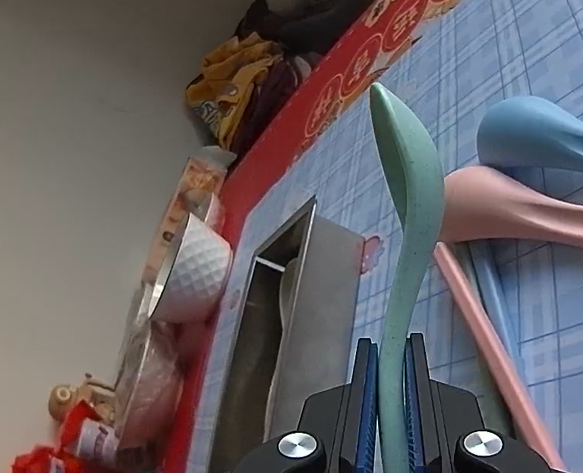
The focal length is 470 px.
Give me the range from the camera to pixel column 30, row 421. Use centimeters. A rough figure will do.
72 centimeters.
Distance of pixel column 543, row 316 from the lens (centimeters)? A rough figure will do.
14 centimeters.
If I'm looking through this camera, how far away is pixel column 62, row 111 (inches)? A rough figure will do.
39 inches.
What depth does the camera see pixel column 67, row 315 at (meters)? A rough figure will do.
0.84 meters.
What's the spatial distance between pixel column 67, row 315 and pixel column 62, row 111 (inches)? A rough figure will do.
19 inches.
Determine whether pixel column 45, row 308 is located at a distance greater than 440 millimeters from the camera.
Yes.
